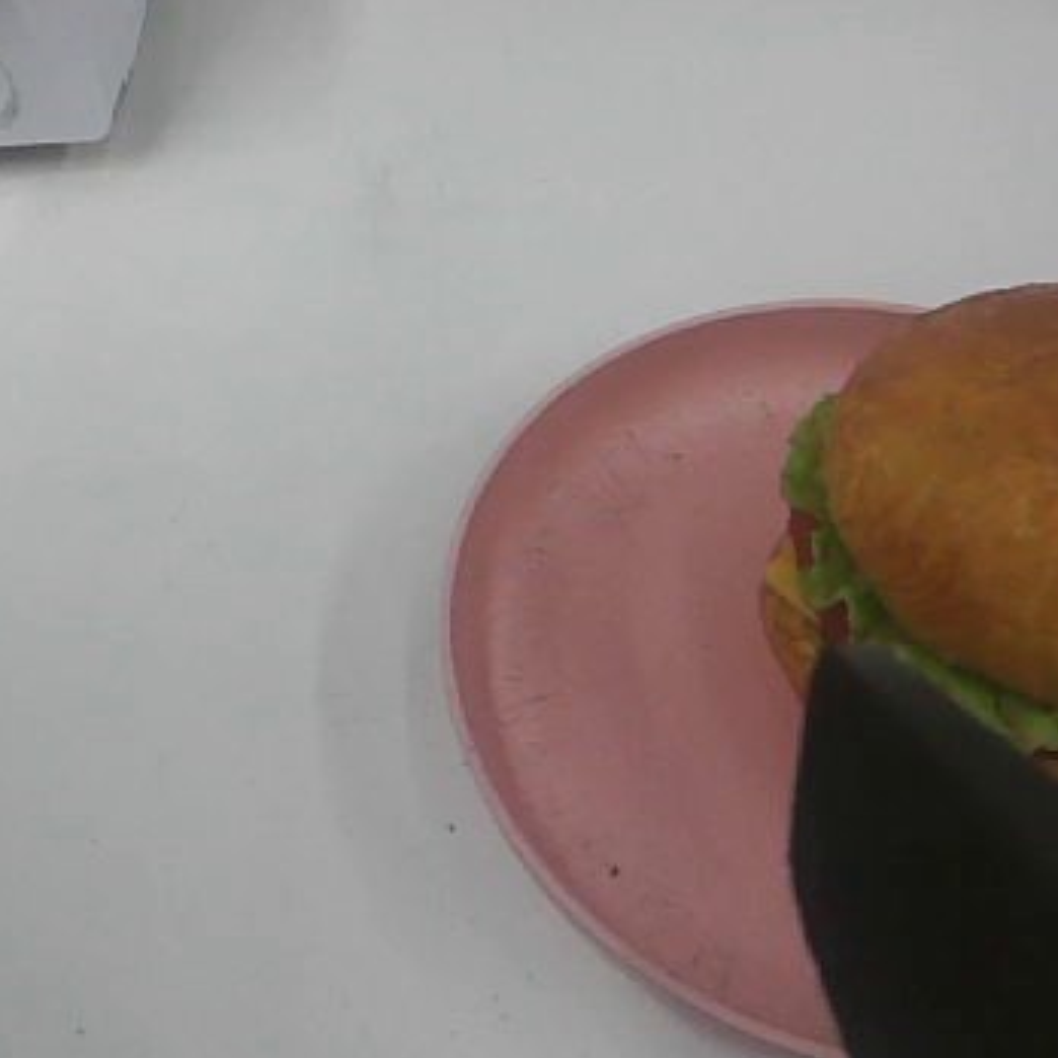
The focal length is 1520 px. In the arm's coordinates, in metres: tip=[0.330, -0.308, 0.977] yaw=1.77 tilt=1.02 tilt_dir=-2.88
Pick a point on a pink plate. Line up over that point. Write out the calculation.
Pink plate: at (621, 679)
Going straight down, the gripper lands: below the picture
Error right in the picture ≈ 0.044 m
Error up in the picture ≈ 0.115 m
Picture right, in the arm's axes = (cos(yaw), sin(yaw)) = (cos(1.77), sin(1.77)) = (-0.198, 0.980)
Picture up, in the arm's axes = (-sin(yaw), cos(yaw)) = (-0.980, -0.198)
Move = error right · picture right + error up · picture up = 0.044 · (-0.198, 0.980) + 0.115 · (-0.980, -0.198) = (-0.121, 0.020) m
Target = tip + move = (0.330, -0.308) + (-0.121, 0.020) = (0.209, -0.288) m
Length of the move = √((-0.121)² + 0.020²) = 0.123 m
Lined up before moving (within 0.02 m)? 0.123 ≥ 0.02, so no
